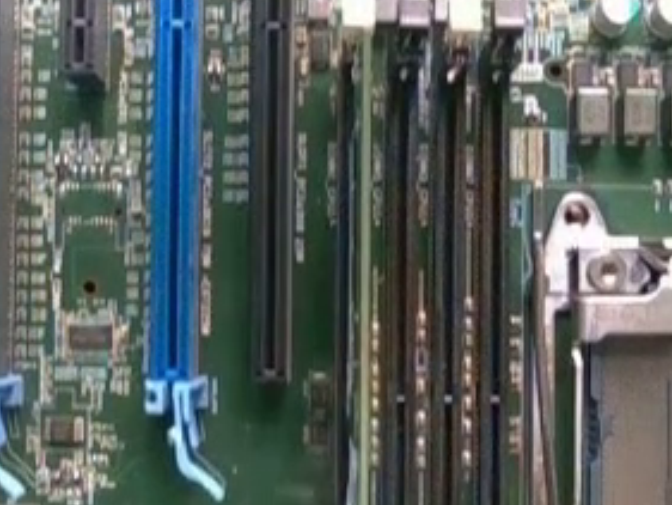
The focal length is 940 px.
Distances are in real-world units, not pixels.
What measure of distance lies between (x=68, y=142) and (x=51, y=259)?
0.086ft

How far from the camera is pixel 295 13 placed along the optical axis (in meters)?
0.21

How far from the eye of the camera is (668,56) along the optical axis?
21.4cm

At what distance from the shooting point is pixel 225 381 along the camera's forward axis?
0.21m

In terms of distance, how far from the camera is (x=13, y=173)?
0.681 feet

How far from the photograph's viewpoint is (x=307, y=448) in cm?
20.5

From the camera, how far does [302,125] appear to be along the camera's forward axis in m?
0.21

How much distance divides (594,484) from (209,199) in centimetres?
10.5

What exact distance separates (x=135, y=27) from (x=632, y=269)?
0.12 m

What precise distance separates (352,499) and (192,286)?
0.189 ft

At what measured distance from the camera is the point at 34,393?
20.5cm

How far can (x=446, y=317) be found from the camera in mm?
206

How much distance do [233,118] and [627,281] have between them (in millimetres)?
94

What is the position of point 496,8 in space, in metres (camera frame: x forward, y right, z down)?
(0.195, 0.033, -0.050)

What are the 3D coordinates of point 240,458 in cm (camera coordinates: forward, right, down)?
(20.5, -2.1, 4.5)

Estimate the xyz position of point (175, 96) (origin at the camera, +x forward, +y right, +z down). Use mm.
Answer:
(203, -34, -33)

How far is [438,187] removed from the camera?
208 mm

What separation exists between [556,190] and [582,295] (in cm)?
2.5
